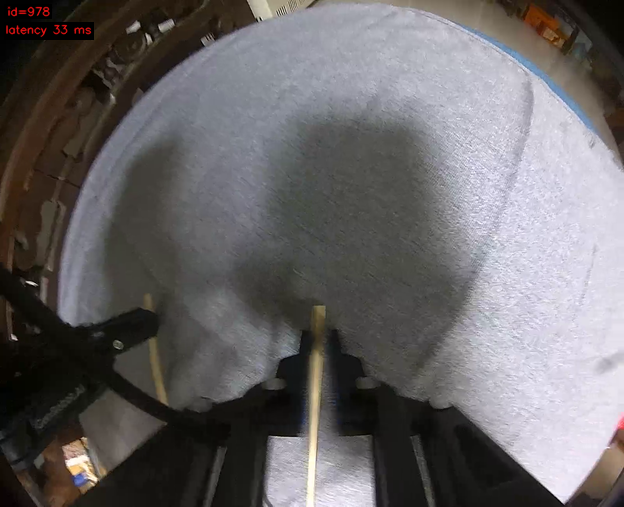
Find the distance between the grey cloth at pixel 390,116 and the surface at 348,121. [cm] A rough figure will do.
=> 3 centimetres
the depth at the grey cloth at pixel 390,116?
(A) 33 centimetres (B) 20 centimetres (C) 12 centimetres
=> C
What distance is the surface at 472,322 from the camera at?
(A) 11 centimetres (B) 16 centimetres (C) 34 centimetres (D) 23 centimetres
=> A
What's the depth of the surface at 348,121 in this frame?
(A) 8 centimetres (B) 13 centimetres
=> B
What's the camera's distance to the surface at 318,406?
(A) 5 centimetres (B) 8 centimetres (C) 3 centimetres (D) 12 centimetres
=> D
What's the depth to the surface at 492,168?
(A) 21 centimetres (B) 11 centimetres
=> B
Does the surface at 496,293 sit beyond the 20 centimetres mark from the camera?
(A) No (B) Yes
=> A
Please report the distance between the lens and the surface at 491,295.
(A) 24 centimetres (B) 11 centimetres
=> B
